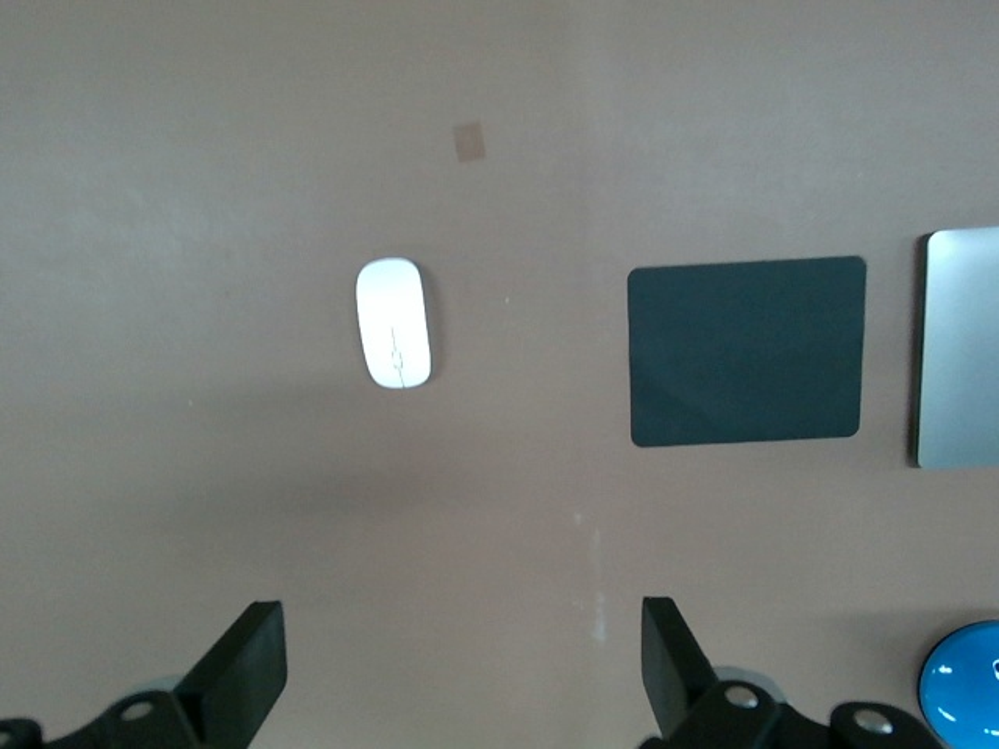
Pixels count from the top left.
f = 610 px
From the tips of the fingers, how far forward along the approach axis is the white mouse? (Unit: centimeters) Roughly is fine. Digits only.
37
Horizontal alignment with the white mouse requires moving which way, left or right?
left
